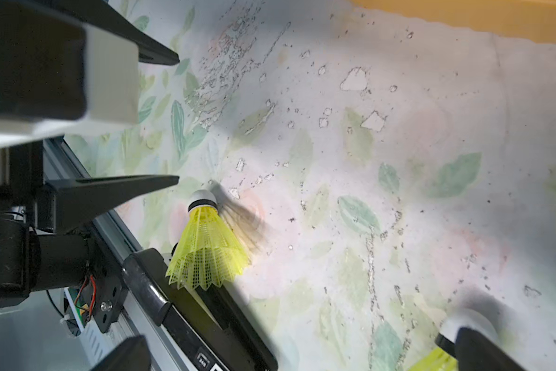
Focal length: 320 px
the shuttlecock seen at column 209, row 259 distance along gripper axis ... 5.6 in
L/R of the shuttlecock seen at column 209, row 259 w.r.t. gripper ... left
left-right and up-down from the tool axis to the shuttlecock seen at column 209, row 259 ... left 2.8 in, down 3.8 in
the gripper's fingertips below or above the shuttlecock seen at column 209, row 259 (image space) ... below
